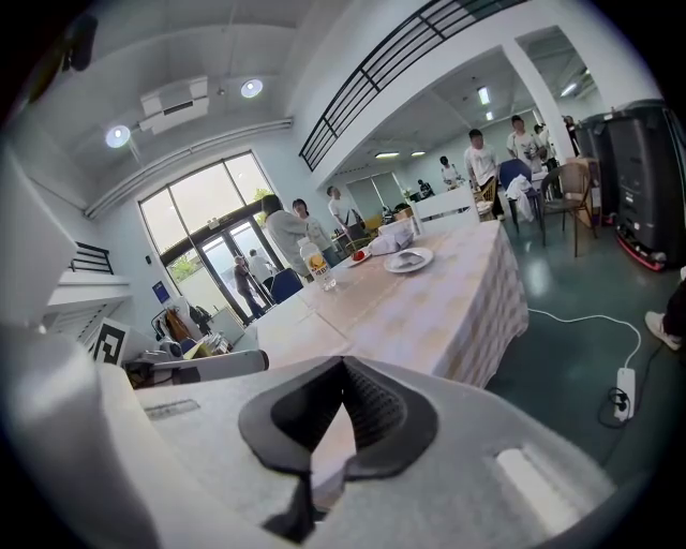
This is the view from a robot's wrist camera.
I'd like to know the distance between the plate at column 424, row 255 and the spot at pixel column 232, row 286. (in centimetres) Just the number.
430
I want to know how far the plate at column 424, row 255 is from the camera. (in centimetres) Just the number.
38
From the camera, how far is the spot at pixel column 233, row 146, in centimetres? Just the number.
310
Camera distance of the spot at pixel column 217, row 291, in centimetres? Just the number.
328
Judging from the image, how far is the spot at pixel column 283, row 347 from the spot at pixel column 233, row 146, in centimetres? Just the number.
527
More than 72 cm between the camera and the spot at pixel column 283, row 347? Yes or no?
no
